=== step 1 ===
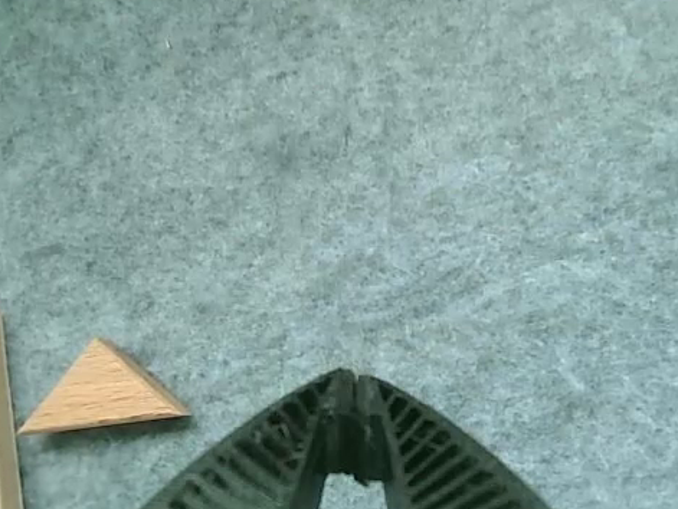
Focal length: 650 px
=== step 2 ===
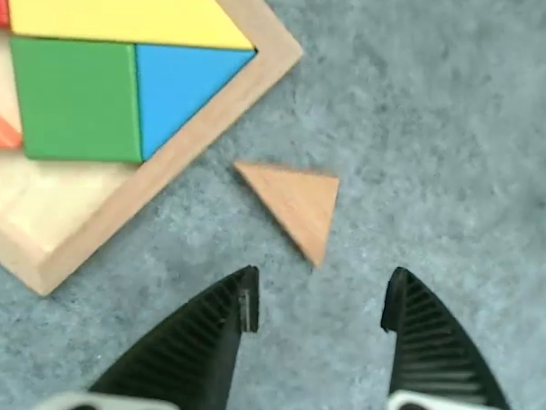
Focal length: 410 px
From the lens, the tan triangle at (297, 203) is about 13.3 cm away.
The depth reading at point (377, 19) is 12.6 cm.
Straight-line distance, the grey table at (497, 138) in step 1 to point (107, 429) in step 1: 14.1 cm.
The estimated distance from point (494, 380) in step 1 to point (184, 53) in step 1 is 14.4 cm.
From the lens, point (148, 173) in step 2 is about 13.1 cm away.
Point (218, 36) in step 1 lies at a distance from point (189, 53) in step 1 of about 1.1 cm.
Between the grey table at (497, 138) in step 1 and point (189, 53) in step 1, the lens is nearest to the grey table at (497, 138) in step 1.
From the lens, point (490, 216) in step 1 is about 18.4 cm away.
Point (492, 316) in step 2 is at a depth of 16.0 cm.
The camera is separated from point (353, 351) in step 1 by 18.2 cm.
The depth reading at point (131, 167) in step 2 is 13.7 cm.
